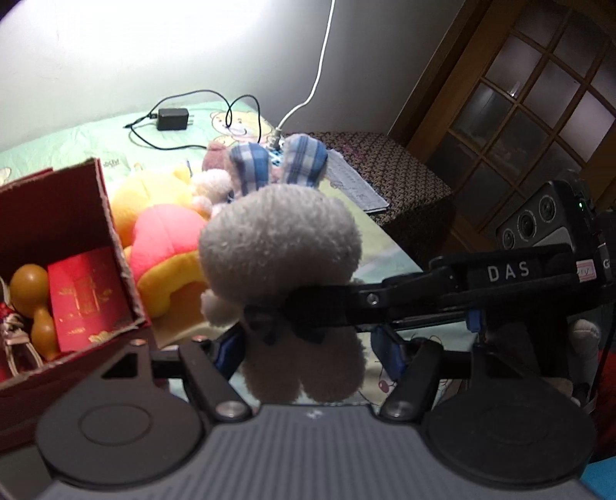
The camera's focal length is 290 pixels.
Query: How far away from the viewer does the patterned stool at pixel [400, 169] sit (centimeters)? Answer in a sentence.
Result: The camera sees the patterned stool at pixel [400, 169] at a depth of 108.1 centimeters.
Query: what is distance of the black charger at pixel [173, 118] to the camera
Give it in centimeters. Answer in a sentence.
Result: The distance between the lens and the black charger at pixel [173, 118] is 47.4 centimeters.
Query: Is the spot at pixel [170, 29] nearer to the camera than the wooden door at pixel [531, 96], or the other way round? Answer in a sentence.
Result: Between the wooden door at pixel [531, 96] and the spot at pixel [170, 29], the lens is nearest to the spot at pixel [170, 29].
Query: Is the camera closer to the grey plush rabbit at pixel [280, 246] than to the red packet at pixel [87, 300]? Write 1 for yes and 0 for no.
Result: 1
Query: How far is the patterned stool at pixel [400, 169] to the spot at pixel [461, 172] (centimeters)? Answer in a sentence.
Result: The estimated distance from the spot at pixel [461, 172] to the patterned stool at pixel [400, 169] is 47.5 centimeters.
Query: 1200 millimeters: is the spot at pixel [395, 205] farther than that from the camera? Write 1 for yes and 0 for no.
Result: 0
